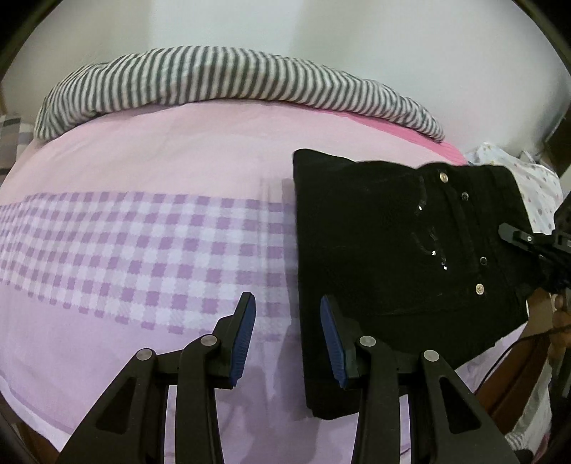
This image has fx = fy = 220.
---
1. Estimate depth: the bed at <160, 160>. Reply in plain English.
About 8.5 inches from the camera.
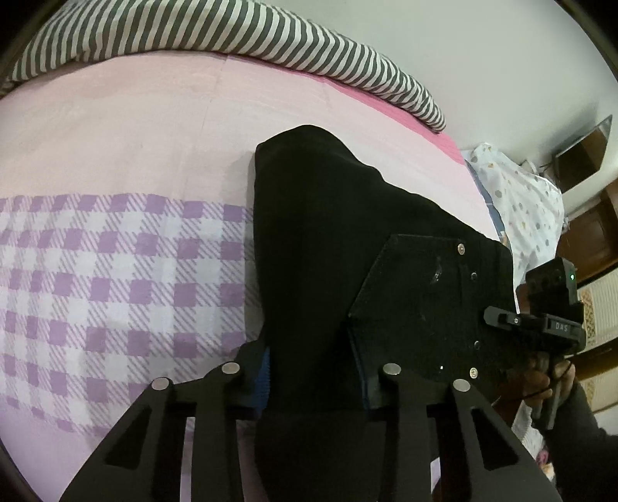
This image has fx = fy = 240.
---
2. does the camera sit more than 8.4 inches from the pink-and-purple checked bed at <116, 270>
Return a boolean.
False
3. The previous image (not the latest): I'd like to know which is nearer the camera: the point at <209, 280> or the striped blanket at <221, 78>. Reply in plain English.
The point at <209, 280>, I think.
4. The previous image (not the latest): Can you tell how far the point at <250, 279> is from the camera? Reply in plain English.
Somewhere near 7.0 inches.
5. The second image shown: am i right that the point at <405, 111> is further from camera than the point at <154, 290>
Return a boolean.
True
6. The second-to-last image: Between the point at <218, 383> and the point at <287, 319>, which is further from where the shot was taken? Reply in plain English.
My answer is the point at <287, 319>.
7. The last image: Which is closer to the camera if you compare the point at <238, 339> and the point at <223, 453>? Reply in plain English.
It looks like the point at <223, 453> is nearer.
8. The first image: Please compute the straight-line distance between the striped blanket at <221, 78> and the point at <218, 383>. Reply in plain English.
About 14.9 inches apart.
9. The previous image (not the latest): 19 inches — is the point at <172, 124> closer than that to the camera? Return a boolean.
True
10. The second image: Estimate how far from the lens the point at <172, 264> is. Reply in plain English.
Roughly 4.3 inches from the viewpoint.
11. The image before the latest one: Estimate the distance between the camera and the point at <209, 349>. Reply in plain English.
2.7 inches, roughly.
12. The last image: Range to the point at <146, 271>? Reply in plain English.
It's 4.0 inches away.
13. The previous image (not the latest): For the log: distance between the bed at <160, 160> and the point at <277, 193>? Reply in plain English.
That's roughly 5.7 inches.
